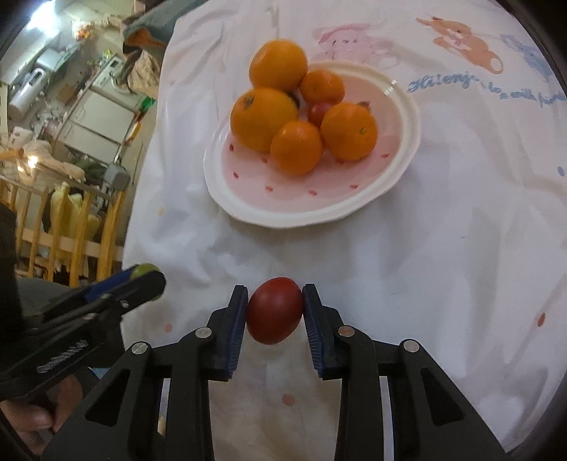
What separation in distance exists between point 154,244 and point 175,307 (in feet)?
0.25

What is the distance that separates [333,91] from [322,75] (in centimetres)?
2.0

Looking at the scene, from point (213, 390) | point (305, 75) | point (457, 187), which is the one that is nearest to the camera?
point (457, 187)

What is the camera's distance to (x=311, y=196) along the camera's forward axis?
0.17 metres

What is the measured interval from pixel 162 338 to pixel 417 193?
0.837 feet

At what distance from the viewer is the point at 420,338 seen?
98 mm

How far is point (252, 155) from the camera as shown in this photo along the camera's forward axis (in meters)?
0.21

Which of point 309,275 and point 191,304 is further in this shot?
point 191,304

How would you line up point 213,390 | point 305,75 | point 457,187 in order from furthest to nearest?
point 305,75 → point 213,390 → point 457,187

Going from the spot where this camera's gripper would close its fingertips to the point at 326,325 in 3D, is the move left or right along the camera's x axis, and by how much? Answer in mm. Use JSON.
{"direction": "right", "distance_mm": 20}

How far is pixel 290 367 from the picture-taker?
0.13 metres

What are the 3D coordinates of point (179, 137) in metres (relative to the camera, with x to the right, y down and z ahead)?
(-0.123, -0.127, 0.243)

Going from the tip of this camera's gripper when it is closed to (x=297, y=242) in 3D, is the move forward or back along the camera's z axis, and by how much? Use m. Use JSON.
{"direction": "forward", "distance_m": 0.034}

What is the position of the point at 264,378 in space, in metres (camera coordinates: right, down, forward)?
(-0.008, 0.106, 0.139)

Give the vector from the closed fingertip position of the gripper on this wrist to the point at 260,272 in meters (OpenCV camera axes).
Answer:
(-0.013, -0.008, 0.041)

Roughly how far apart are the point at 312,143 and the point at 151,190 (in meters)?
0.20

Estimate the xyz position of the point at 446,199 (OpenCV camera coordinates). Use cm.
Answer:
(11.7, -2.5, 11.5)

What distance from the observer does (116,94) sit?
156.7 cm

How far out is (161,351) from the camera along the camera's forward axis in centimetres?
6.8

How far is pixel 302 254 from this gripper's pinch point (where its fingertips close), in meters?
0.04

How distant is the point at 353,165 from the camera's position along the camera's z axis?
158 millimetres

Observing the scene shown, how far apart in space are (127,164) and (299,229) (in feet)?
7.00

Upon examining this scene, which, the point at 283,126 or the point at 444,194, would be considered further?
the point at 283,126

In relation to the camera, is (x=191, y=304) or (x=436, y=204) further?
(x=191, y=304)

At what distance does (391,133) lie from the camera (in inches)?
5.64

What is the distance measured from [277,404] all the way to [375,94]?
27.2cm

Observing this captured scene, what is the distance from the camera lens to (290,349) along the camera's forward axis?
0.14 meters
